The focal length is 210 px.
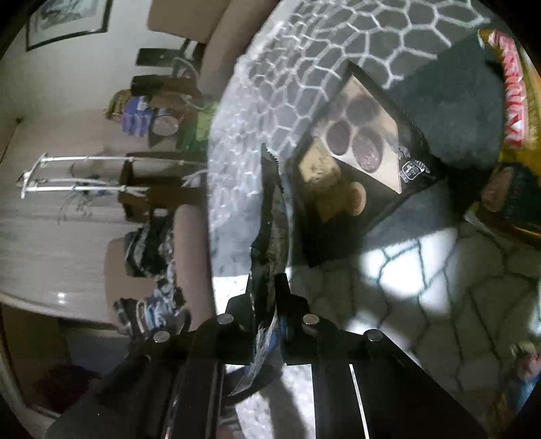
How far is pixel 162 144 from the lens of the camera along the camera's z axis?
1.571 m

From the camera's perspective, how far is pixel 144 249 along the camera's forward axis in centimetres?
88.5

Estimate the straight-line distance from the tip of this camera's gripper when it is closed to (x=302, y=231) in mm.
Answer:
63

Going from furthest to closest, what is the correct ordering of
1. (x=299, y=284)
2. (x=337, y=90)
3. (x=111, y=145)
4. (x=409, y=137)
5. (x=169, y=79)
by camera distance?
(x=111, y=145) → (x=169, y=79) → (x=299, y=284) → (x=337, y=90) → (x=409, y=137)

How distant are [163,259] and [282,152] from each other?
907 mm

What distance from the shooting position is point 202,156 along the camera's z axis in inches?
51.23

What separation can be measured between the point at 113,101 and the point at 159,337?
206.9cm

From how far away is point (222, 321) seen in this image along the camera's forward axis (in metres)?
0.079

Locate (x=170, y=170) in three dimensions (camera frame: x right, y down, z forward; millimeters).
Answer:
(-696, -396, 1374)

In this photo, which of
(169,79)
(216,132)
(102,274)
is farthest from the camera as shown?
(102,274)

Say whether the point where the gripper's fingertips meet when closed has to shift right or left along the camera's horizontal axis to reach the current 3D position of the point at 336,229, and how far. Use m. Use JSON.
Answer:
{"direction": "right", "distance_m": 0.048}

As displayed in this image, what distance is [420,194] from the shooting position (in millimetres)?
88

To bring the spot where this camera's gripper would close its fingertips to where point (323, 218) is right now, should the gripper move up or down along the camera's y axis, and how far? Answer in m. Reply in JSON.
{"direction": "up", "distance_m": 0.041}

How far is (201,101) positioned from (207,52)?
0.301 metres

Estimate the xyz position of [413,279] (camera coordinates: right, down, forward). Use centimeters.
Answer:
(8.0, 2.9, 9.0)

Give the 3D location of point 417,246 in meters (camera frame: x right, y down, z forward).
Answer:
(0.081, 0.011, 0.090)

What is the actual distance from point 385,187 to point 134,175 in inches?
61.38

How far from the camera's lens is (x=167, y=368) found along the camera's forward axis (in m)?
0.055

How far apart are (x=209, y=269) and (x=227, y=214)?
549mm

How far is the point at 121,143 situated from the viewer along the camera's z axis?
4.564 feet

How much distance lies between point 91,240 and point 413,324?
171.1 cm

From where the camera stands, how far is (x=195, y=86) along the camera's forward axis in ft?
2.866

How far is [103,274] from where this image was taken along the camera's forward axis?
1.112 meters

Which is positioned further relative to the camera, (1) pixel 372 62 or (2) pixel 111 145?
(2) pixel 111 145

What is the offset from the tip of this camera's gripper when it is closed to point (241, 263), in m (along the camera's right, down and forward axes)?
(-0.035, 0.018, 0.158)

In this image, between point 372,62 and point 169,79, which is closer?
point 372,62

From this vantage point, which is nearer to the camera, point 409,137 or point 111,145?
point 409,137
